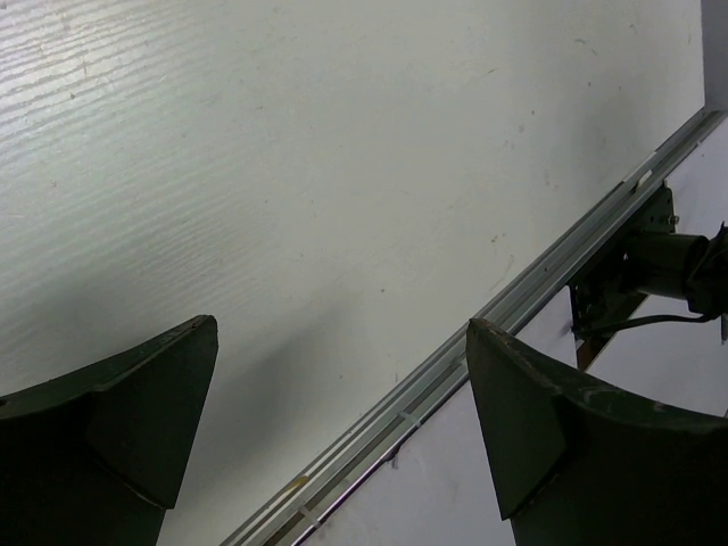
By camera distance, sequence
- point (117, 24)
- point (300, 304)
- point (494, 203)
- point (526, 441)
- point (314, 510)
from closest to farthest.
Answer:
point (526, 441) → point (117, 24) → point (300, 304) → point (314, 510) → point (494, 203)

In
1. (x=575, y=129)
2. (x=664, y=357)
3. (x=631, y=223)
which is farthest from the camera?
(x=664, y=357)

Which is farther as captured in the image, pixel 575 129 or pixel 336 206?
pixel 575 129

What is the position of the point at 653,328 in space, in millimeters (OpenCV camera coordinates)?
(366, 62, 543)

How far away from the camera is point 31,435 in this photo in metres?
0.067

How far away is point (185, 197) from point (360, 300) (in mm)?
118

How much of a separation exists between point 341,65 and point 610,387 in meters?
0.216

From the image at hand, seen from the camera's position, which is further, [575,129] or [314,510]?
[575,129]

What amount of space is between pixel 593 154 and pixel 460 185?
17.5cm

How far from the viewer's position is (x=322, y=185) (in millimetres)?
249

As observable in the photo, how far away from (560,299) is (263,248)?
28.7cm

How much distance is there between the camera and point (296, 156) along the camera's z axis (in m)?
0.237

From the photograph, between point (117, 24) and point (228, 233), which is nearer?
point (117, 24)

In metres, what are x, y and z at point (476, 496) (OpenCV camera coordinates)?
(0.102, 0.186, 0.376)

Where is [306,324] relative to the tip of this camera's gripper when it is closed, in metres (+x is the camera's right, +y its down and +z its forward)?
(-0.023, 0.010, 0.108)

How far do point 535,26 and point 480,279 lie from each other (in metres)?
0.192

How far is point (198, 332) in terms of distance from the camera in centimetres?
13.5

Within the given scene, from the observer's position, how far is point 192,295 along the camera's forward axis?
0.218 metres

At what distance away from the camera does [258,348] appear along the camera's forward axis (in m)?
0.243

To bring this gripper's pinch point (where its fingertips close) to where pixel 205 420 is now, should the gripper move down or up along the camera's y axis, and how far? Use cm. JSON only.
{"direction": "down", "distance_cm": 5.8}

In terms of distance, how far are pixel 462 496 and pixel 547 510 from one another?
1.034 ft

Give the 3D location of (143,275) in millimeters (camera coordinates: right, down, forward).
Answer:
(-97, -1, 203)

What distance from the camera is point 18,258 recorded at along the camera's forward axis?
17.6 cm

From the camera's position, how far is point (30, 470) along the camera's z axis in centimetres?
6.7

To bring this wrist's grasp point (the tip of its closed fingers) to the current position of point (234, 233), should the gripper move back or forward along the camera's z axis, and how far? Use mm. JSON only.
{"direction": "forward", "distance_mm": 75}

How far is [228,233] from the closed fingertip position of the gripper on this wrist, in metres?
0.101

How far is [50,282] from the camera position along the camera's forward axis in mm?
183
